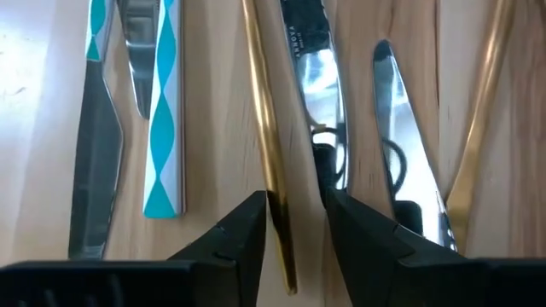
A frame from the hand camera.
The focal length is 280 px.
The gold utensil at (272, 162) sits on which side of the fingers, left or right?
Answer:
left
